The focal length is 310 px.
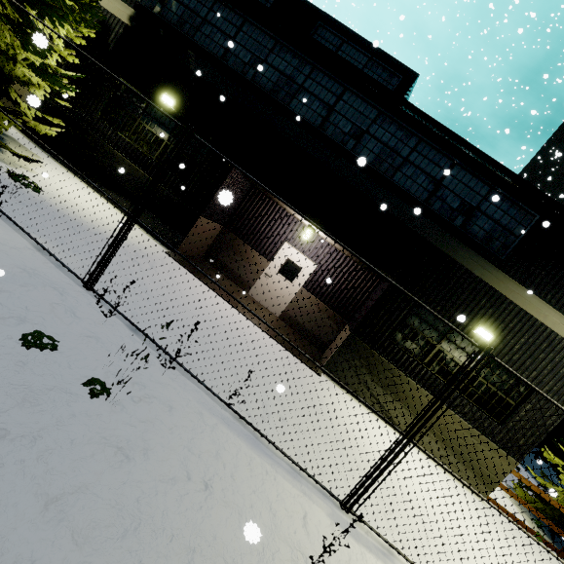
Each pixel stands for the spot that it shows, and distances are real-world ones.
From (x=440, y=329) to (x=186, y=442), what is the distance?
7933 millimetres

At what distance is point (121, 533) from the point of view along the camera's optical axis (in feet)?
8.07

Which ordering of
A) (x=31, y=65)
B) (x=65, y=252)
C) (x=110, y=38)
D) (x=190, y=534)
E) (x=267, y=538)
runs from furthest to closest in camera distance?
(x=110, y=38) → (x=31, y=65) → (x=65, y=252) → (x=267, y=538) → (x=190, y=534)

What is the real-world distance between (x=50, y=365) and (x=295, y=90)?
970 centimetres

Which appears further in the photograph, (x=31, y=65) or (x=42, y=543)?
(x=31, y=65)

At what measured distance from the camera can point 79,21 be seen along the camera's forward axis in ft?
28.9

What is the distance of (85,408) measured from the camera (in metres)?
3.24

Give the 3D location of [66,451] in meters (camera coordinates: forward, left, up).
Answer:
(2.76, 1.90, -1.50)

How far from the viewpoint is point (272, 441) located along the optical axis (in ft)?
15.3

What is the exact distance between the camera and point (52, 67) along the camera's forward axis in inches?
316

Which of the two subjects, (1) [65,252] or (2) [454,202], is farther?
(2) [454,202]

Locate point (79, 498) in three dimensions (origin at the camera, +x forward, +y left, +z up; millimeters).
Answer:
(2501, 1623, -1739)

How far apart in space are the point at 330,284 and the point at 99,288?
7.74 m

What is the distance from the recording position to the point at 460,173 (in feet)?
29.2

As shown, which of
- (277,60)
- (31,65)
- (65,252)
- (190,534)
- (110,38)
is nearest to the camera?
(190,534)

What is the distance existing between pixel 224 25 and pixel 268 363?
412 inches

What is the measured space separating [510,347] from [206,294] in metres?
8.74

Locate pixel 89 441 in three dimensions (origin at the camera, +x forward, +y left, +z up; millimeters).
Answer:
(2964, 1824, -1517)

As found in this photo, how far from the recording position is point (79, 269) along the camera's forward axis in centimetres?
565

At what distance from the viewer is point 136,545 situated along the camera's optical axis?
2446 millimetres

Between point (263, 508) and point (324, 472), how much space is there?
175cm

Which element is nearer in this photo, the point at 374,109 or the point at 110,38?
the point at 374,109

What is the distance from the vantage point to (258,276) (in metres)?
11.9
